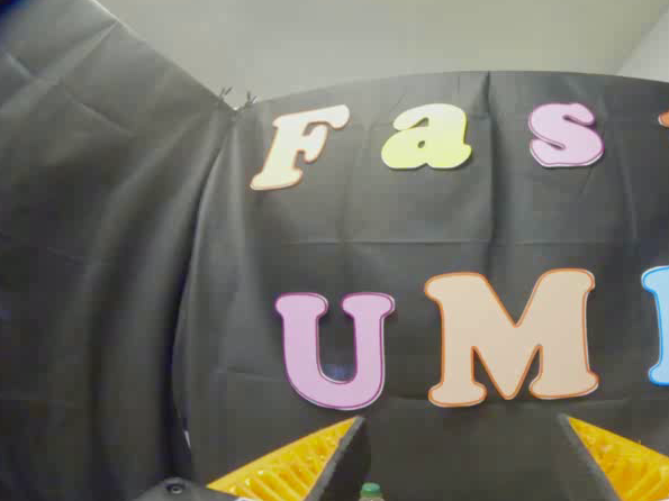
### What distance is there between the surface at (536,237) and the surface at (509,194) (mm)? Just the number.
127

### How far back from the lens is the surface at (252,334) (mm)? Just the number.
872

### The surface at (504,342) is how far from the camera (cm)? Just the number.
61.8

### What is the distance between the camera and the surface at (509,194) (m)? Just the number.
0.712

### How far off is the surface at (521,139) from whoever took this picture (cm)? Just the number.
74.7

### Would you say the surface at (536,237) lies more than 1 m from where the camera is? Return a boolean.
False

